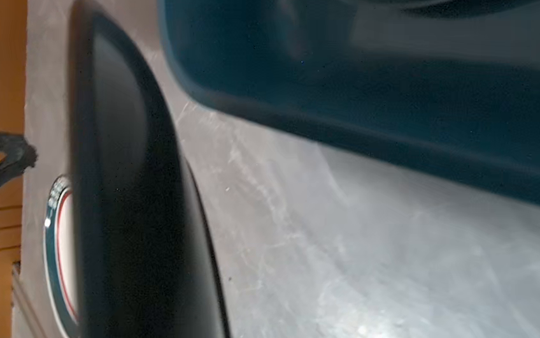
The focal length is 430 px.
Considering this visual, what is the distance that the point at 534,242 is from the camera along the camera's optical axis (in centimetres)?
16.8

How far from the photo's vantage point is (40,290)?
0.626 metres

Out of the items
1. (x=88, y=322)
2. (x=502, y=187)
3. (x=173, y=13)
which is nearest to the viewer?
(x=88, y=322)

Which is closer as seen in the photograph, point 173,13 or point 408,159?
point 408,159

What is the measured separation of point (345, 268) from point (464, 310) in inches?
2.16

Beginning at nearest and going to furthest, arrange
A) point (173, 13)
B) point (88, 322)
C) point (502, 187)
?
point (88, 322) → point (502, 187) → point (173, 13)

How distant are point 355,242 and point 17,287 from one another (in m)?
0.735

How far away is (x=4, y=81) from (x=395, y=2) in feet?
2.241

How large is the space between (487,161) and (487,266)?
0.289 ft

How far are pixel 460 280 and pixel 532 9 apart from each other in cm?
9.8

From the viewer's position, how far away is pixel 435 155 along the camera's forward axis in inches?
4.43

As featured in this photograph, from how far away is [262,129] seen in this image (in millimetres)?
259

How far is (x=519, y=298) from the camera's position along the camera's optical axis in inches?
6.81

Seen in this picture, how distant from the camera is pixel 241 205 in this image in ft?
0.915

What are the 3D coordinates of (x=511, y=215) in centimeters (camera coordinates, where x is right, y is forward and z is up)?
(8.5, 17.1, -1.4)

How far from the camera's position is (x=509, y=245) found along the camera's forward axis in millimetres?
173

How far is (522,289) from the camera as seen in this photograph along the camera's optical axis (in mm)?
172

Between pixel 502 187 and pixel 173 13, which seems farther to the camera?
pixel 173 13

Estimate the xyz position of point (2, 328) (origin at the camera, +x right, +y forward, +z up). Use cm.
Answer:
(-50.9, 77.8, -28.0)

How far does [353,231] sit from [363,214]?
1.1cm

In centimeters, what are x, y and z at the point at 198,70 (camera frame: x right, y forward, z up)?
(-3.3, 18.7, 4.2)

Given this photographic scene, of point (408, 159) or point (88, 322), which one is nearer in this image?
point (88, 322)

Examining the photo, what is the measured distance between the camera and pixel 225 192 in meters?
0.289
